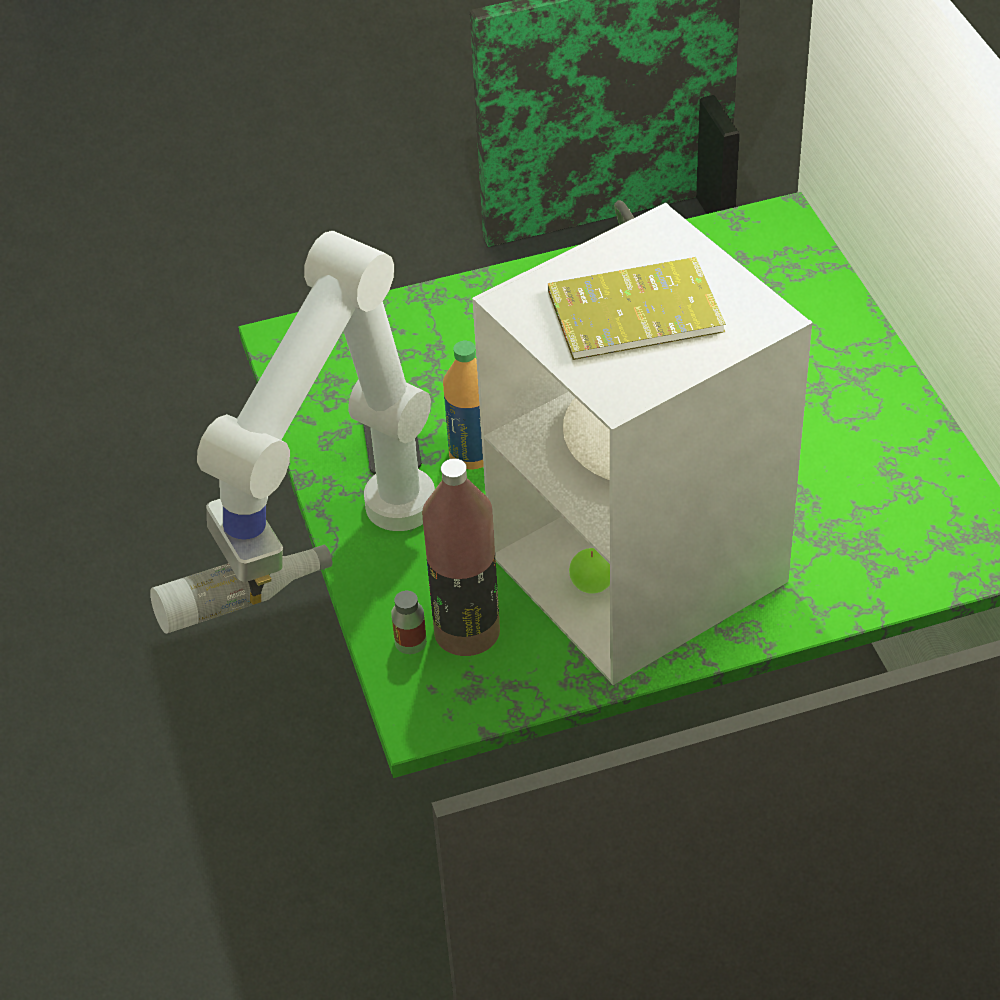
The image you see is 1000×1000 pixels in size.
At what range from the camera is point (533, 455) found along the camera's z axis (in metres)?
2.665

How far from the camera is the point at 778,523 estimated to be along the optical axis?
270.7cm

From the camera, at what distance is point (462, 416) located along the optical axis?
290.6cm

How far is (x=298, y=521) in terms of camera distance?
3845 millimetres

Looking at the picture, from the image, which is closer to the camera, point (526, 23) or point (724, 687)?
point (724, 687)

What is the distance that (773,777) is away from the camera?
2357 mm

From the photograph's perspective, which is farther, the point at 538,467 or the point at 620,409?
the point at 538,467

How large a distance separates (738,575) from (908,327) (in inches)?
23.01

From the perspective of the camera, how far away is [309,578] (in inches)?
147.58

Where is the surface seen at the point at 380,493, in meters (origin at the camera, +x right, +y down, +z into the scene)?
(-0.165, -0.009, 2.895)

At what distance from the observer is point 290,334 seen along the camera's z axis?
2523mm

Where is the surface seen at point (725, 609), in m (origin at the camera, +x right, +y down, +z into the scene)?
(0.297, 0.144, 2.760)

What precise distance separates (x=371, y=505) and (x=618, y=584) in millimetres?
469

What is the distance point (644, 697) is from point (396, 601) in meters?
0.343

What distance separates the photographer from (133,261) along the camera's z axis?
436.8 centimetres

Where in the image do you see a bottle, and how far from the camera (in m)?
[408,623], 2.711 m

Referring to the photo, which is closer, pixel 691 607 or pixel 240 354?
pixel 691 607

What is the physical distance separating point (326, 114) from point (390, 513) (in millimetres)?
2025
